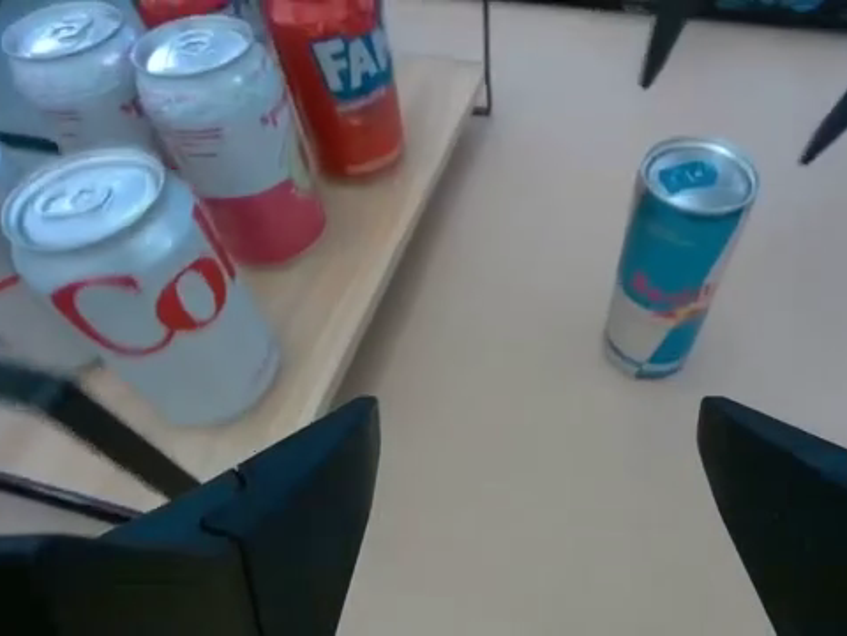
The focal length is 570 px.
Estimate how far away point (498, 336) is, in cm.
37.4
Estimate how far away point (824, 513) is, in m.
0.073
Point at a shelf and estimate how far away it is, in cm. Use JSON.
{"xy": [387, 230], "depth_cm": 36.3}
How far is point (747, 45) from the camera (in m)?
0.590
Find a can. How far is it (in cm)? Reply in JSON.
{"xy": [676, 262], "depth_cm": 26.5}
